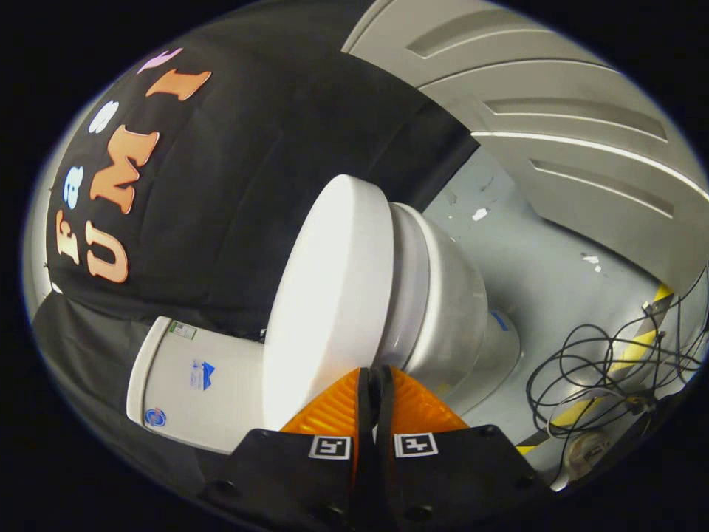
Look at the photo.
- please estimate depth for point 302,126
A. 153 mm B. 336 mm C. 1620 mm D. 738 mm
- D. 738 mm
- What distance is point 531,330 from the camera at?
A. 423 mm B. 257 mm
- A. 423 mm
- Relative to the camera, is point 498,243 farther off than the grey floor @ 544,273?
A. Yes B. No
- A. Yes
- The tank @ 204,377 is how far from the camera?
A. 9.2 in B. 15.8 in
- B. 15.8 in
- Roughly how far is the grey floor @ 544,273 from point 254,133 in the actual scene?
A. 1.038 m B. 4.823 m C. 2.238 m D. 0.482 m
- A. 1.038 m
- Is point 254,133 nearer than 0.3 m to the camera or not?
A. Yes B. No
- B. No
